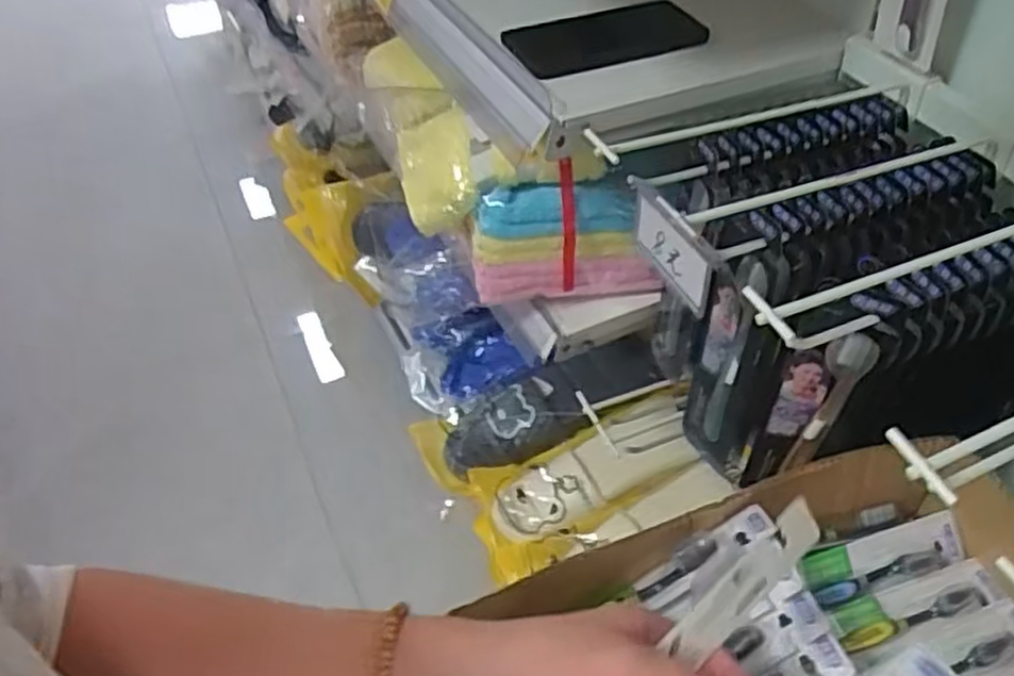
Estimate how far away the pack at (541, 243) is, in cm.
72.6
